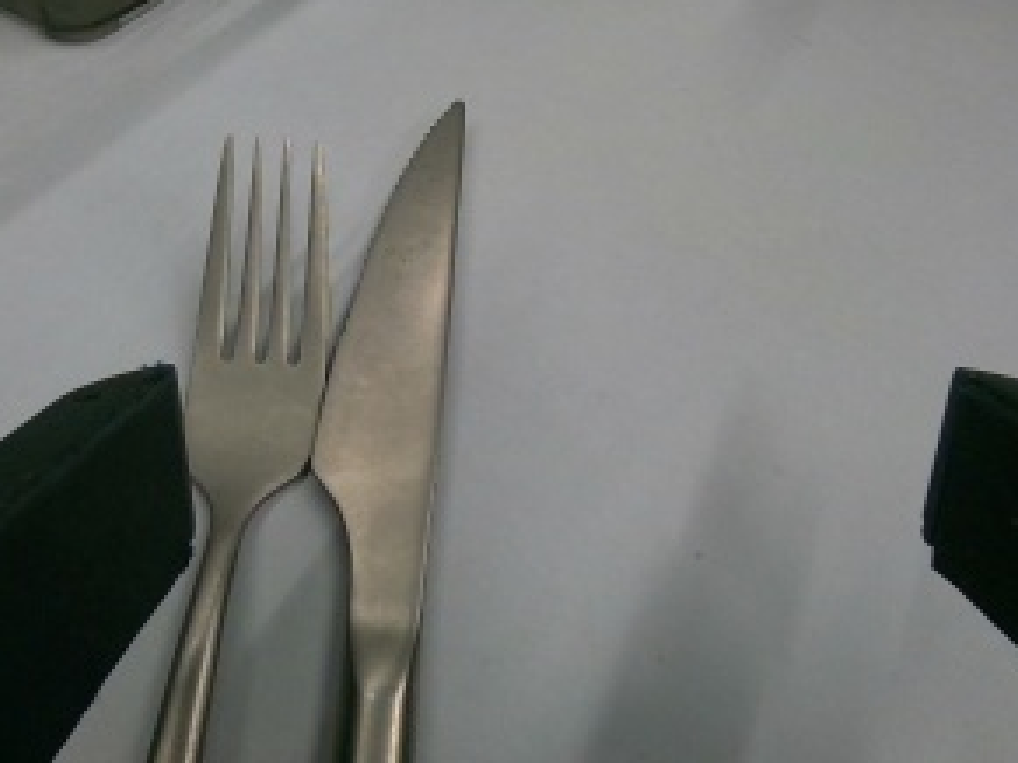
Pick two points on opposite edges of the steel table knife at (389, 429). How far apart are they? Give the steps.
Actual span ≈ 2.0 cm
Edge pixels: (320, 423), (435, 434)
Span in pixels = √((435 - 320)² + (434 - 423)²) = 116 px
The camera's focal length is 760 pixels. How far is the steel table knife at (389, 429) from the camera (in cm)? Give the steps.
Distance = focal length · actual span / span in pixels = 760 · 2.0 / 116 = 13.1 cm
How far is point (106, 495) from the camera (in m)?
0.070
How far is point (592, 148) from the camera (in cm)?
18.5
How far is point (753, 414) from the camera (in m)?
0.145
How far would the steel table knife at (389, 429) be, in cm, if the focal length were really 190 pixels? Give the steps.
Distance = focal length · actual span / span in pixels = 190 · 2.0 / 116 = 3.3 cm
